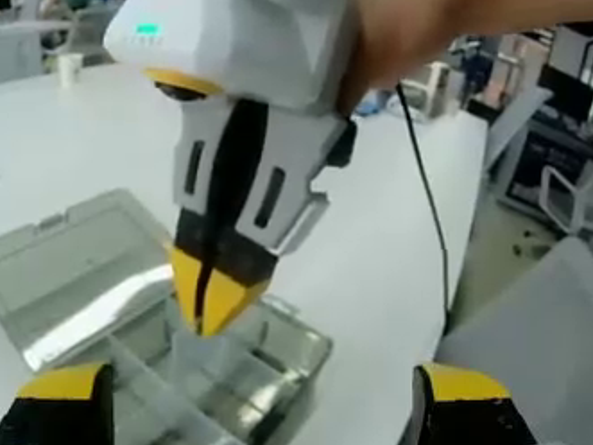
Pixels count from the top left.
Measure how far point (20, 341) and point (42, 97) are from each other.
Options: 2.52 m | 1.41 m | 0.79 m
0.79 m
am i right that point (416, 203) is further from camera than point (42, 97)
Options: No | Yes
No
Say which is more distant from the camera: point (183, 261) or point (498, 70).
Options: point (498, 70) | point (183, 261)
point (498, 70)
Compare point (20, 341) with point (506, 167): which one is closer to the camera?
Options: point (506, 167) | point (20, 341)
point (20, 341)
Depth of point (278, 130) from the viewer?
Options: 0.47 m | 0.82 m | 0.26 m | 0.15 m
0.15 m
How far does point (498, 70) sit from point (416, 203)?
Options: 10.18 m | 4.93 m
4.93 m
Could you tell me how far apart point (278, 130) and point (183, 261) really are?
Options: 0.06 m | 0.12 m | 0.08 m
0.08 m
